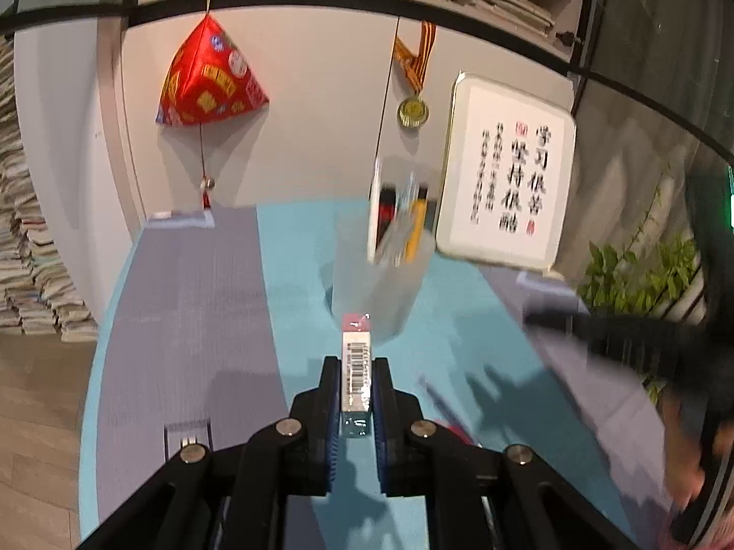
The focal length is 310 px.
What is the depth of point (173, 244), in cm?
33.8
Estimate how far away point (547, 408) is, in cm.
24.1
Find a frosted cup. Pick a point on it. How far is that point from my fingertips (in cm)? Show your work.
Where the fingertips would meet: at (359, 369), depth ≈ 13.1 cm
Frosted cup: at (382, 292), depth ≈ 23.2 cm
Forward = object depth − fingertip depth = 23.2 − 13.1 = 10.1 cm
Right of the fingertips ≈ 1.7 cm
Down from the fingertips ≈ -3.1 cm
Distance = √(forward² + right² + down²) = √(10.1² + 1.7² + (-3.1)²) = 10.7 cm
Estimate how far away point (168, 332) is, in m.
0.25
